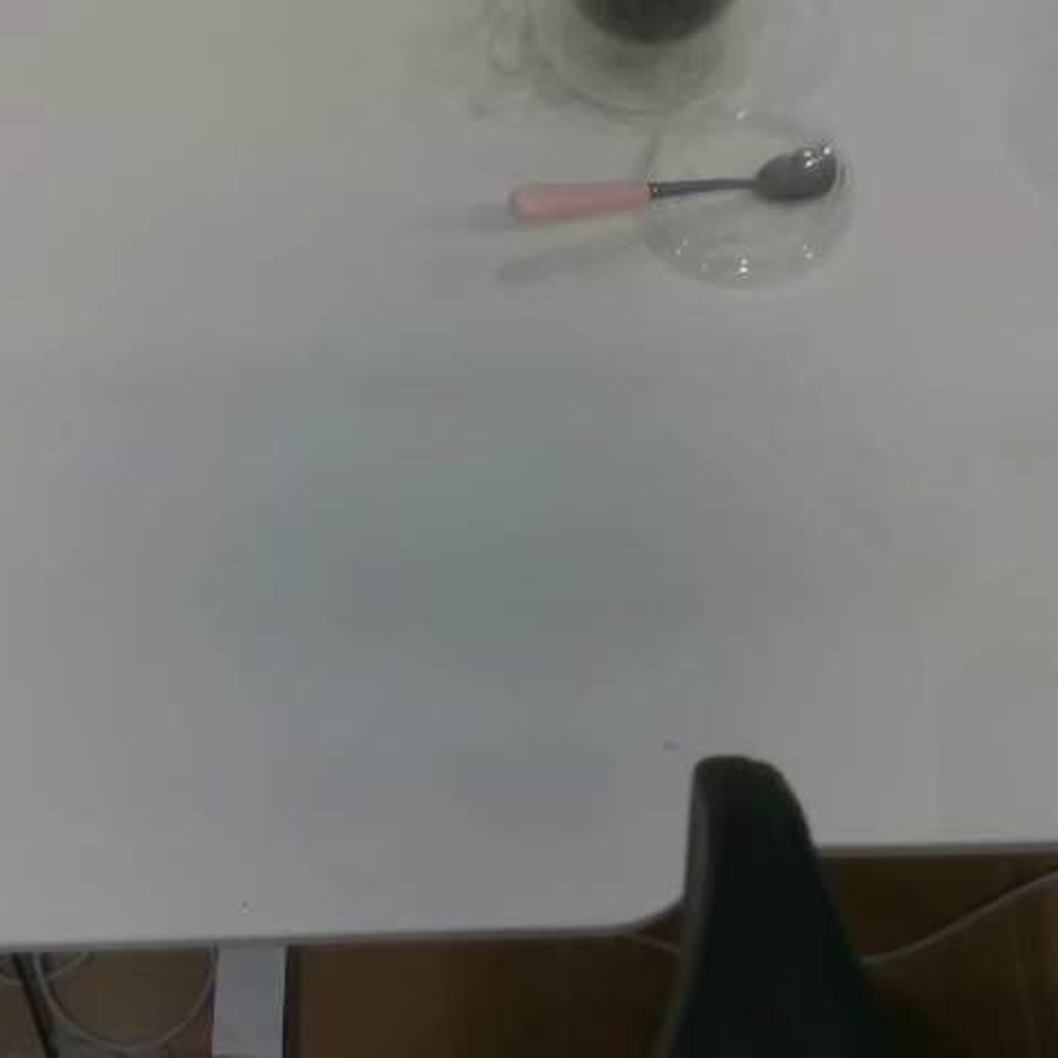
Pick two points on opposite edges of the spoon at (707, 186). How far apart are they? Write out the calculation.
Actual size ~ 13.4 cm
Endpoints: (516, 213), (838, 169)
Size in the image = sqrt((838 - 516)**2 + (213 - 169)**2) = 325 px
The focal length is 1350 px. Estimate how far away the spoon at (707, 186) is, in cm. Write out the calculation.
Distance = focal length * actual size / size in the image = 1350 * 13.4 / 325 = 55.7 cm
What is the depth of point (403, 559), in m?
0.507
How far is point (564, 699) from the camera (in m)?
0.483
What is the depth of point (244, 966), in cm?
122.4
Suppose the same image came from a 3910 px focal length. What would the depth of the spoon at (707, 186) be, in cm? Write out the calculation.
Distance = focal length * actual size / size in the image = 3910 * 13.4 / 325 = 161.2 cm
